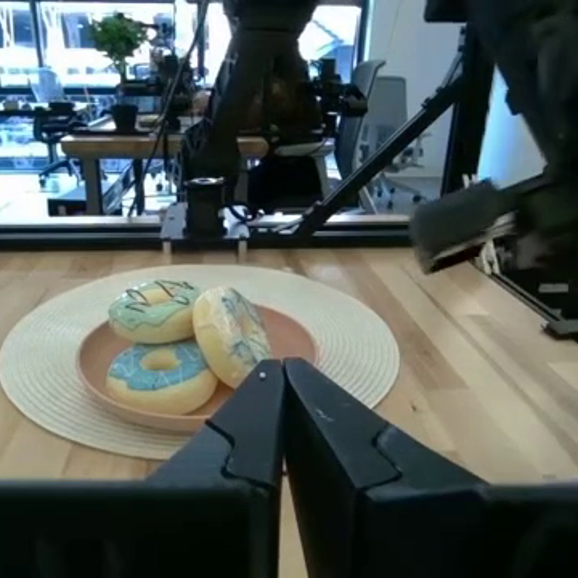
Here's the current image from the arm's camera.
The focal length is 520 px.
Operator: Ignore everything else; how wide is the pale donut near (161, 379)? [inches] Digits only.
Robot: 3.0
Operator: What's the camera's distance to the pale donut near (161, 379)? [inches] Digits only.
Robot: 14.5
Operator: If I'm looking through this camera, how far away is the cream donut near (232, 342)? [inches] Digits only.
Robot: 14.2
